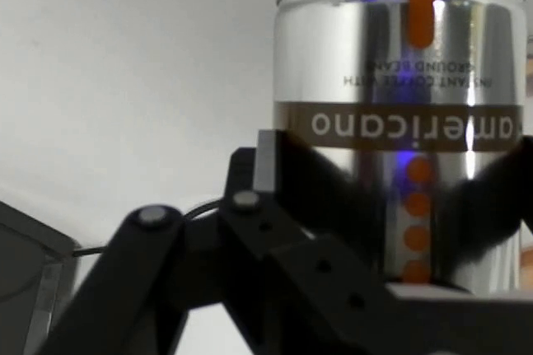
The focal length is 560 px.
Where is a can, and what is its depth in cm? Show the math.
Location: (400, 41)
Endpoints: (276, 128), (521, 134)
Size in pixels = √((521 − 276)² + (134 − 128)²) = 245 px
Physical size ≈ 6.6 cm
Distance = focal length × physical size ÷ size in pixels = 560 × 6.6 ÷ 245 = 15.1 cm
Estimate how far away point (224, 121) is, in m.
0.419
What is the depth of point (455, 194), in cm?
13.9
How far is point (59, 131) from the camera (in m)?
0.434
